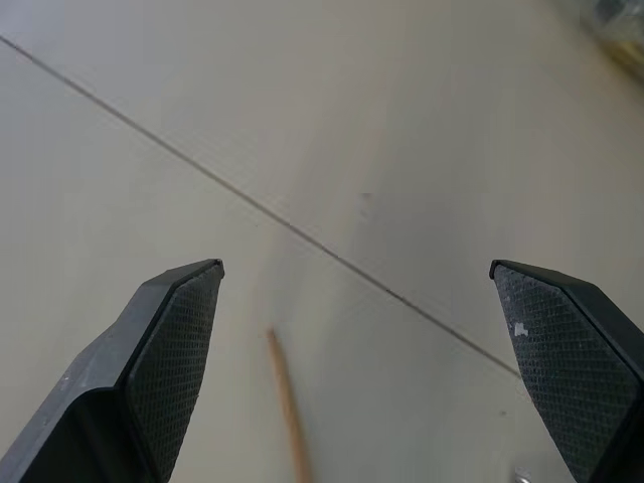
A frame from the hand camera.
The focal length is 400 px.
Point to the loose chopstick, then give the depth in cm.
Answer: (x=287, y=404), 15 centimeters
